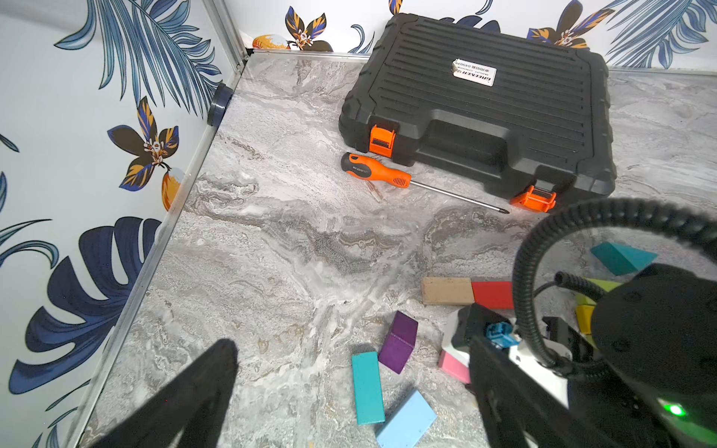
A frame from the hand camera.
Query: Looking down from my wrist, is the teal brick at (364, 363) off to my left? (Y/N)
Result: N.
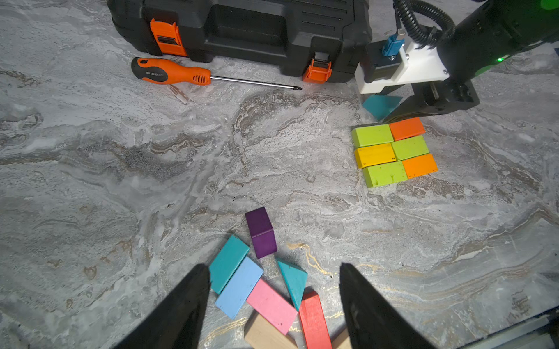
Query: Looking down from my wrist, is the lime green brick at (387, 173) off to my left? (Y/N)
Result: N.
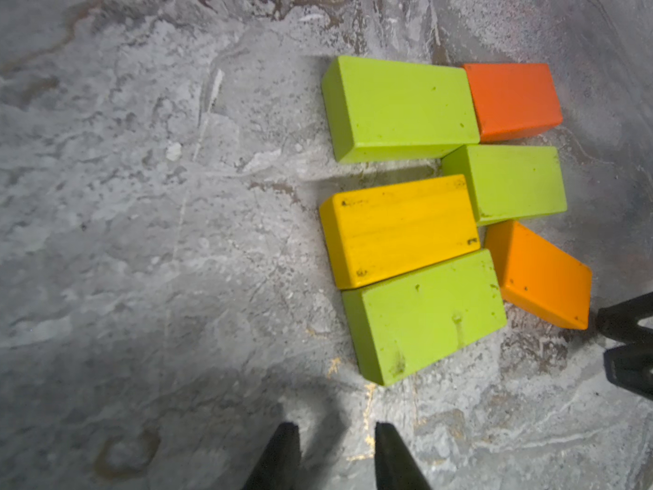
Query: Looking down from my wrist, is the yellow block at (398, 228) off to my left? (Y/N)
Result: N.
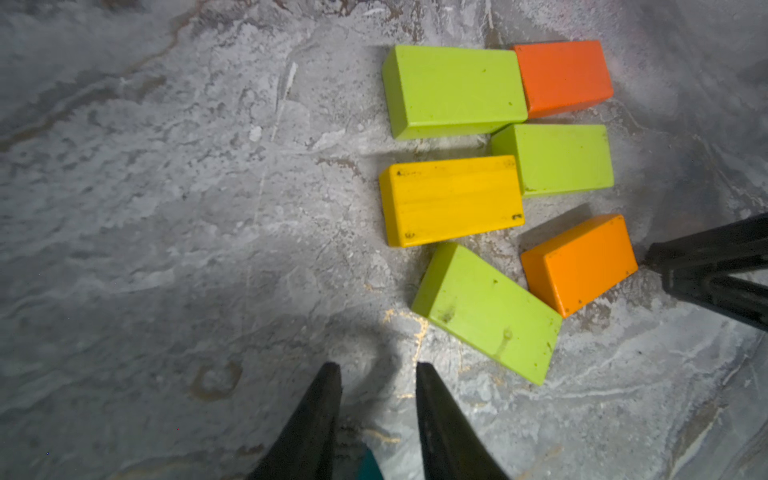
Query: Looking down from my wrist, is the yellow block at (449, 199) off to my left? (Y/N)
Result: N.
